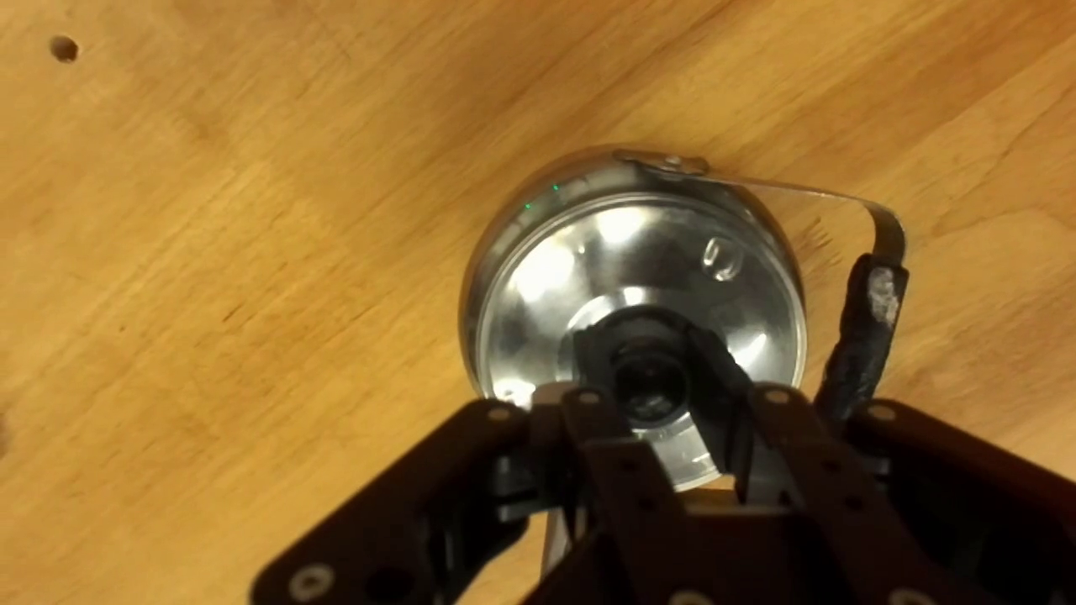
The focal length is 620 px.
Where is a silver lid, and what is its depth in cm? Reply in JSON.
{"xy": [618, 240], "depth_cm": 17.1}
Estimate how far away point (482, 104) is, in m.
0.23
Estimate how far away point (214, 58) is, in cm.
22.5
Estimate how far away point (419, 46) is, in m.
0.23
